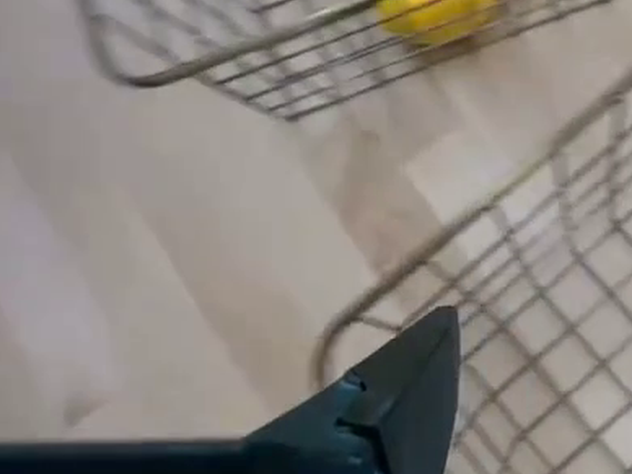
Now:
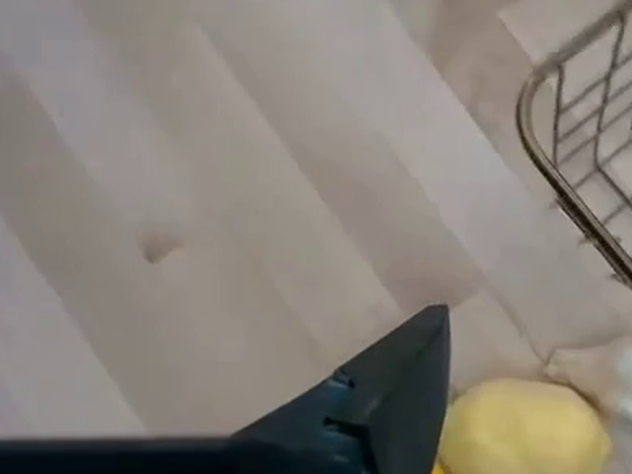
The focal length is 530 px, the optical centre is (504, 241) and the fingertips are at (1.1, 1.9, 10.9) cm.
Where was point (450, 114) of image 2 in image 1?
[355, 271]
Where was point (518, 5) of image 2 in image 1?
[423, 159]
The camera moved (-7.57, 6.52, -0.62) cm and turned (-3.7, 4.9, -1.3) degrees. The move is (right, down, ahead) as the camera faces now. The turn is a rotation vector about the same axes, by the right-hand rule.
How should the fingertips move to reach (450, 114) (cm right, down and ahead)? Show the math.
In image 1: (355, 271)
Lens distortion: small
Without the rotation = (355, 271) rotated by (3.7, -4.9, 1.3) degrees = (305, 233)
Parallax in x = 305 - 450 = -145 px
Pixels from centre = 305 - 504 = -199 px
Depth = (focal length * move right - pixels from centre * move ahead) / parallax = (530 * (-7.57) - (-199) * (-0.62)) / (-145) = (-4012.1 - 123.38) / (-145) = -4135.48 / (-145) = 28.5 cm
Right of the camera = (x - centre x) * depth / focal length = (450 - 504) * 28.5 / 530 = -2.9 cm
Down from the camera = (y - centre y) * depth / focal length = (114 - 241) * 28.5 / 530 = -6.8 cm
Offset = (right, down, depth) - fingertips = (-2.9, -6.8, 28.5) - (1.1, 1.9, 10.9) = (-4.0, -8.7, 17.6) cm
Between the fingers? no
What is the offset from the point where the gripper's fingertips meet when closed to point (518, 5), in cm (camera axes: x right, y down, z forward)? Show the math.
In image 1: (423, 159)
Lens distortion: small
Without the rotation = (423, 159) rotated by (3.7, -4.9, 1.3) degrees = (377, 119)
Parallax in x = 377 - 518 = -141 px
Pixels from centre = 377 - 504 = -127 px
Depth = (focal length * move right - pixels from centre * move ahead) / parallax = (530 * (-7.57) - (-127) * (-0.62)) / (-141) = (-4012.1 - 78.74) / (-141) = -4090.84 / (-141) = 29.0 cm
Right of the camera = (x - centre x) * depth / focal length = (518 - 504) * 29.0 / 530 = 0.8 cm
Down from the camera = (y - centre y) * depth / focal length = (5 - 241) * 29.0 / 530 = -12.9 cm
Offset = (right, down, depth) - fingertips = (0.8, -12.9, 29.0) - (1.1, 1.9, 10.9) = (-0.3, -14.8, 18.1) cm
Between the fingers? no
